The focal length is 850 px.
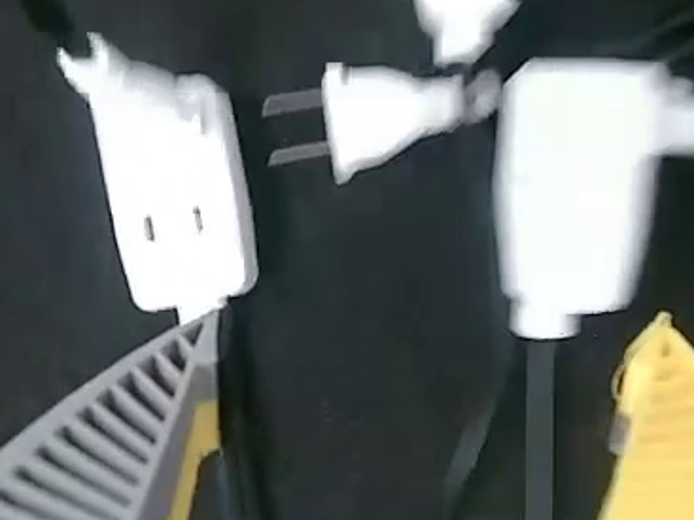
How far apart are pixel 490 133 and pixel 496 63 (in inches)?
0.67

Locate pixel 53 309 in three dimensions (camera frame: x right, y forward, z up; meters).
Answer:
(-0.079, 0.228, -0.013)

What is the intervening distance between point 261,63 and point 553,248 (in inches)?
3.47

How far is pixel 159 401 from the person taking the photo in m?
0.112

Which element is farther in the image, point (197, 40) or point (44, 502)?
point (197, 40)

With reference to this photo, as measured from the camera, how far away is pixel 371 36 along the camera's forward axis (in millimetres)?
210

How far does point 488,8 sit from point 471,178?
1.91 inches

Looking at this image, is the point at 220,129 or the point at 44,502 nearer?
the point at 44,502

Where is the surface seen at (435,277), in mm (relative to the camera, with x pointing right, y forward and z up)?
(22, 212, -4)

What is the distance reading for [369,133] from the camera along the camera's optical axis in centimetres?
19.0

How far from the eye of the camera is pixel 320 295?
21.7 centimetres

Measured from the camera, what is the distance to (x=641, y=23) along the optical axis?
202 mm

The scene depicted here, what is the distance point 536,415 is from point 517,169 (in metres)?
0.067

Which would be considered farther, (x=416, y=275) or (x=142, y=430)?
(x=416, y=275)

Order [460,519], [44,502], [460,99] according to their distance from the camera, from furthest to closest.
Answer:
[460,519], [460,99], [44,502]

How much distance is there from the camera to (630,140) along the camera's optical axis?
0.561ft

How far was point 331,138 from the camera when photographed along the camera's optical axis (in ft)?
0.700

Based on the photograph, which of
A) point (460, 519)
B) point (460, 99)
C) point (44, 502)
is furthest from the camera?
point (460, 519)

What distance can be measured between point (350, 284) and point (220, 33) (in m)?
0.073

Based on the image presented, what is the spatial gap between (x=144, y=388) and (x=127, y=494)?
0.021 meters

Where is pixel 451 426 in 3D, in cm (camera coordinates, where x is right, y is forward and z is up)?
(2.5, 21.4, -4.1)

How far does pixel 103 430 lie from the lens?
0.344ft

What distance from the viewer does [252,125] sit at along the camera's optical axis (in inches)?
8.51
